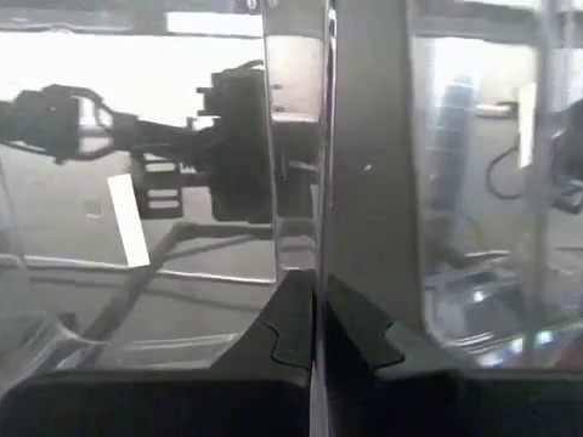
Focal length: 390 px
In this photo, does the point at [572, 189] lie less than 20 in from the point the shot was taken from?
=> yes
The point at [114, 216] and the point at [339, 225]: distance? Measure in inches.
=> 4.2 in
If I'm looking through this camera, how far away is the point at [173, 206]? Measure in inches.
=> 7.0 in
What is the depth value of the point at [114, 216]? Measure in inches.
=> 6.9 in
Say which is nearer to the lens: the point at [139, 264] or the point at [262, 358].
=> the point at [262, 358]
If I drew a straight line from the point at [262, 358] to the point at [139, 264], how long would it be? Measure in inches.
=> 5.5 in
At what distance from the camera does the point at [198, 289] appear? Measure in inches.
=> 7.5 in
Camera distance of the point at [339, 225]? Measure in inches.
=> 7.8 in
